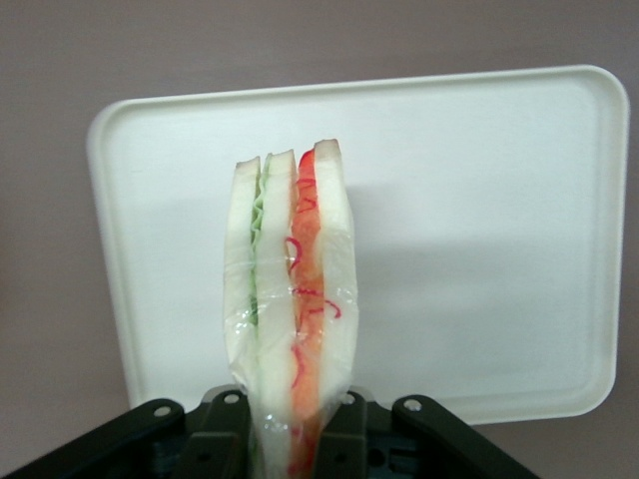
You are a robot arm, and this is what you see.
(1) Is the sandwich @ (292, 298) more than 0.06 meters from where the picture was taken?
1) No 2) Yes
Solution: 2) Yes
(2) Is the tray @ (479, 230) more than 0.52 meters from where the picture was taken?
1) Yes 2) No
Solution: 2) No
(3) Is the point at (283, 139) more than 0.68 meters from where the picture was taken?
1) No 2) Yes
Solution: 1) No
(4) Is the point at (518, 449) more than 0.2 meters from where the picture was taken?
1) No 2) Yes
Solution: 2) Yes
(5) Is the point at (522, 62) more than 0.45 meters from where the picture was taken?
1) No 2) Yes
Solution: 1) No
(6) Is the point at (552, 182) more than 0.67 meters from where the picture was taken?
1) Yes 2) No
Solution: 2) No
